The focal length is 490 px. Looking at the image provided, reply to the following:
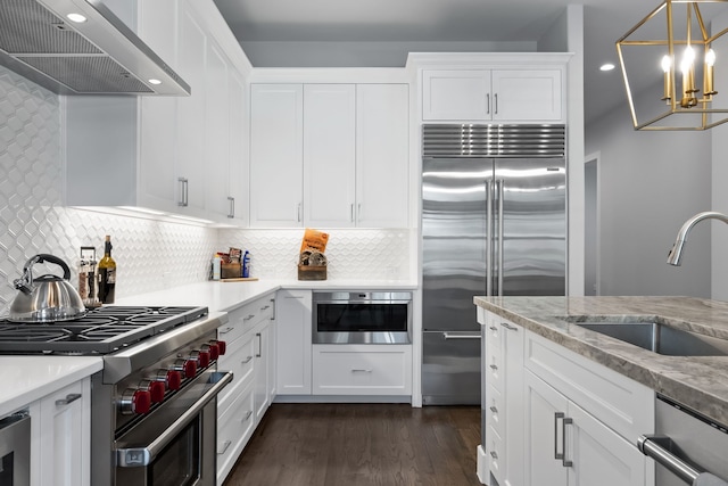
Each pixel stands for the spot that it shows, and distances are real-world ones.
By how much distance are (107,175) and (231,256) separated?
199 cm

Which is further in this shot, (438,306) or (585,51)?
(585,51)

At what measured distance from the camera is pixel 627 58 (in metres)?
4.72

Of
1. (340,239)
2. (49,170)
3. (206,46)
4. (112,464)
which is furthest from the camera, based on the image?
(340,239)

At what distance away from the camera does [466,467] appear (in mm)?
2602

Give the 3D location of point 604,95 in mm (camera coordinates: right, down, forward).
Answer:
(2851, -1752, 5754)

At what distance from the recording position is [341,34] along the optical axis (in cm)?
412

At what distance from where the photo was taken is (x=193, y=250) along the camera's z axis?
359 centimetres

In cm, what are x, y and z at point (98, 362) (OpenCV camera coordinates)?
(-64, 29, 116)

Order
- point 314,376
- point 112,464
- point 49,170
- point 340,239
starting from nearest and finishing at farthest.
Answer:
point 112,464
point 49,170
point 314,376
point 340,239

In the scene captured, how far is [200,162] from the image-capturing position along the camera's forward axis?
2.82 m

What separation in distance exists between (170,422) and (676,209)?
5.24 metres

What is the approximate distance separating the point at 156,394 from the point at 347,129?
2.93 m

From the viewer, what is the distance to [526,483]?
70.8 inches

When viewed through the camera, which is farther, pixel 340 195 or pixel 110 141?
pixel 340 195

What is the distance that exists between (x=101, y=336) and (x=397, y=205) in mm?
2820

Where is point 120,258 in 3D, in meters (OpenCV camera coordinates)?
(-1.26, 0.08, 2.51)

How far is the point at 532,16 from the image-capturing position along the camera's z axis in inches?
150

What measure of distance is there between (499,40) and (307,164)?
2031 millimetres

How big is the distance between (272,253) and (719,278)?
3511 millimetres

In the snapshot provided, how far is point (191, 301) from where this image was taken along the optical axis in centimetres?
241

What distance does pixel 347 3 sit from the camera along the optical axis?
3590 mm
